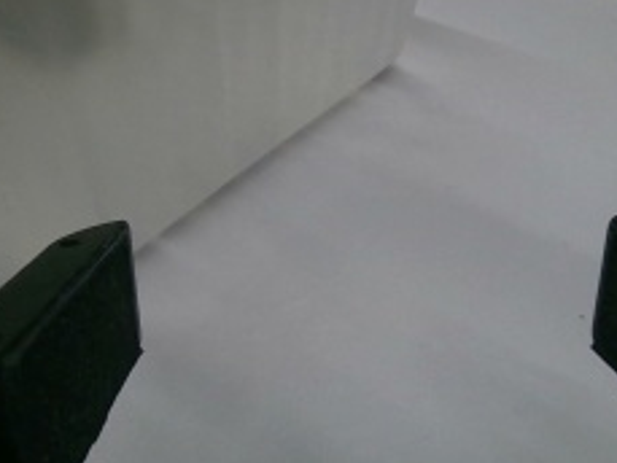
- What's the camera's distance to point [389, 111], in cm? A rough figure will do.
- roughly 25 centimeters
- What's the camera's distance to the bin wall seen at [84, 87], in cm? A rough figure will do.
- roughly 13 centimeters
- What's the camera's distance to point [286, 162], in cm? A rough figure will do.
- roughly 22 centimeters
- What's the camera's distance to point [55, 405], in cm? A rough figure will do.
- roughly 7 centimeters
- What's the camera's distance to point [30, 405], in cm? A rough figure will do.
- roughly 6 centimeters
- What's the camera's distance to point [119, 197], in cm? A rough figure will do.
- roughly 16 centimeters
